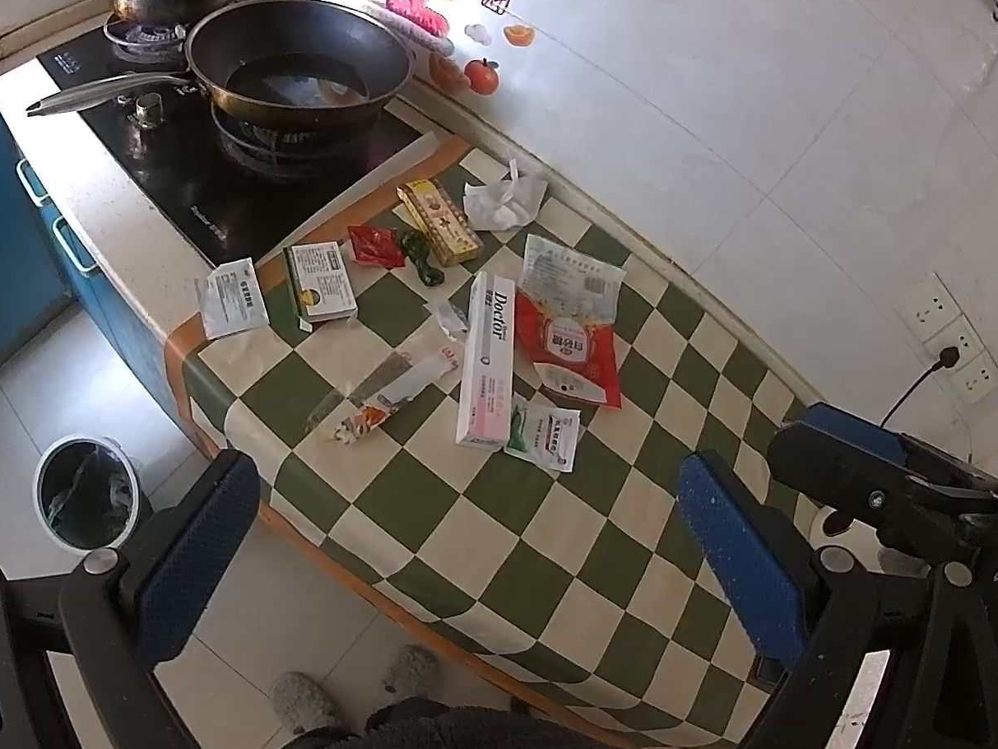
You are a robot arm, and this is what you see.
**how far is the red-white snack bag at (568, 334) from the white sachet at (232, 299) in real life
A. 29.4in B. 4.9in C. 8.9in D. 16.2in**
D

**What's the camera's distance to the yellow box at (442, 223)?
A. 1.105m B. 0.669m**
B

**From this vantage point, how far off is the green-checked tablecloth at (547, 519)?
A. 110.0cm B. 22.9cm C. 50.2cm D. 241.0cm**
C

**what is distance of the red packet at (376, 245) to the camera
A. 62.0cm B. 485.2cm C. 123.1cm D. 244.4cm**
A

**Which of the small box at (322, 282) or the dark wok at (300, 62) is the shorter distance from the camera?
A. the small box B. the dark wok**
A

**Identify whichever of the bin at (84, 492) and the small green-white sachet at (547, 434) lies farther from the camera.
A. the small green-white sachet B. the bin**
B

